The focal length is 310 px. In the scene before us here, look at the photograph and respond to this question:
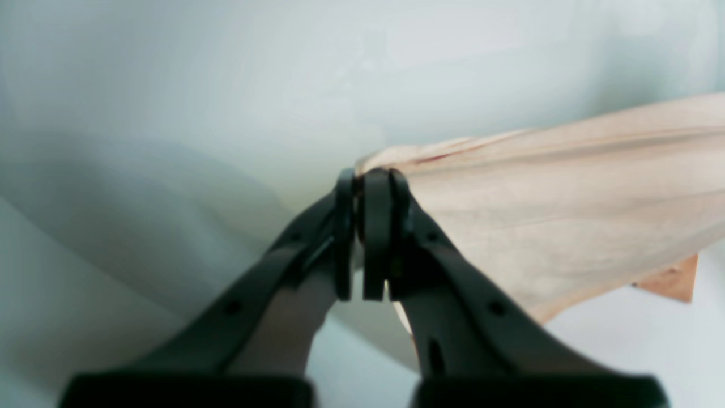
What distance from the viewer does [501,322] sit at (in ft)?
0.198

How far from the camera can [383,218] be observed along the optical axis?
9.3cm

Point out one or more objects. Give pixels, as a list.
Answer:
- t-shirt (567, 192)
